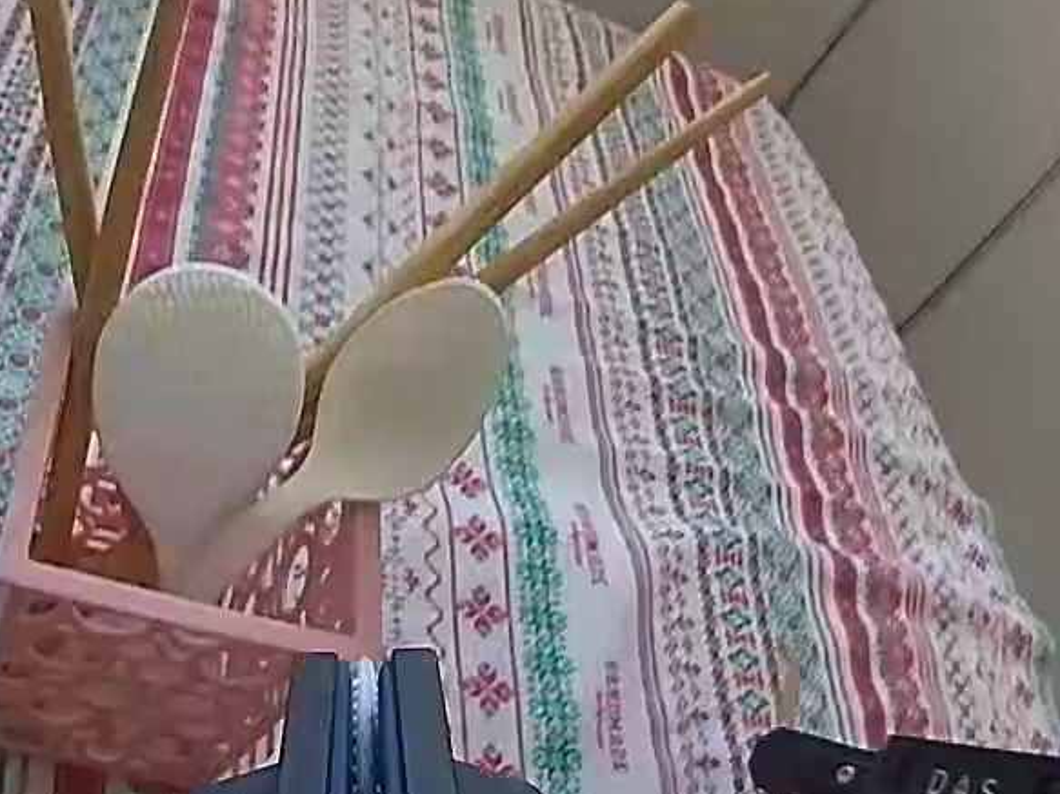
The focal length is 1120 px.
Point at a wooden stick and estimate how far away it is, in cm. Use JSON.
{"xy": [591, 208], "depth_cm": 24.6}
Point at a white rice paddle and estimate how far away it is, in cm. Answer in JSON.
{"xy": [399, 404], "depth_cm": 23.4}
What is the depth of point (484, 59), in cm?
62.5
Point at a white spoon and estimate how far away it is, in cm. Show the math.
Pixel: (197, 371)
Edge pixels: (149, 279), (248, 501)
Span in the image = √((248 − 149)² + (501 − 279)²) = 243 px
True span ≈ 5.4 cm
Distance = focal length × true span ÷ span in the image = 1120 × 5.4 ÷ 243 = 24.9 cm
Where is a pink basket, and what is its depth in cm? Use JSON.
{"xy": [106, 674], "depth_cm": 23.6}
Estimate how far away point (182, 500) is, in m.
0.245
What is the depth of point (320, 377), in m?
0.251
